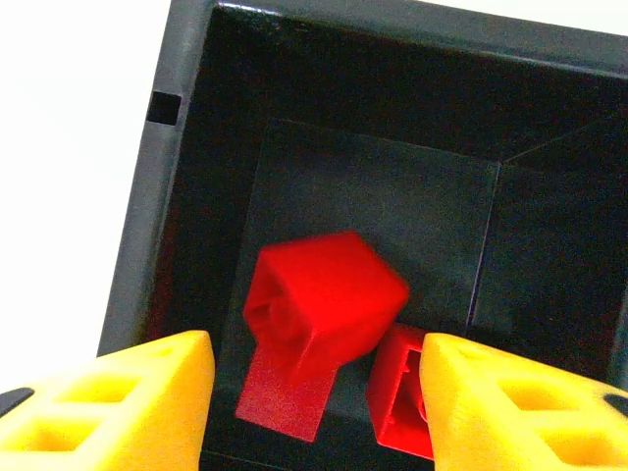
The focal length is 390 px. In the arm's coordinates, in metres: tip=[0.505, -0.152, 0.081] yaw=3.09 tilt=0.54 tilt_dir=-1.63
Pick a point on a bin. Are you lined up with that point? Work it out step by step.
Bin: pixel (148, 217)
Going straight down, the gripper lands at: (316, 339)
Offset right in the image ≈ -0.038 m
Offset up in the image ≈ 0.032 m
Image right, in the arm's axes = (cos(yaw), sin(yaw)) = (cos(3.09), sin(3.09)) = (-0.999, 0.052)
Image up, in the arm's axes = (-sin(yaw), cos(yaw)) = (-0.052, -0.999)
Move = offset right × image right + offset up × image up = -0.038 × (-0.999, 0.052) + 0.032 × (-0.052, -0.999) = (0.036, -0.034) m
New position = tip + move = (0.505, -0.152) + (0.036, -0.034) = (0.541, -0.186) m
Length of the move = √(0.036² + (-0.034)²) = 0.050 m
Lined up (within 0.02 m)? 0.050 ≥ 0.02, so no
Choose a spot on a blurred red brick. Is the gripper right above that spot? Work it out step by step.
Blurred red brick: pixel (324, 305)
Going straight down, the gripper lands at: (316, 339)
Offset right in the image ≈ 0.002 m
Offset up in the image ≈ 0.009 m
Image right, in the arm's axes = (cos(yaw), sin(yaw)) = (cos(3.09), sin(3.09)) = (-0.999, 0.052)
Image up, in the arm's axes = (-sin(yaw), cos(yaw)) = (-0.052, -0.999)
Move = offset right × image right + offset up × image up = 0.002 × (-0.999, 0.052) + 0.009 × (-0.052, -0.999) = (-0.002, -0.009) m
New position = tip + move = (0.505, -0.152) + (-0.002, -0.009) = (0.503, -0.161) m
Length of the move = √((-0.002)² + (-0.009)²) = 0.009 m
Lined up (within 0.02 m)? 0.009 < 0.02, so yes
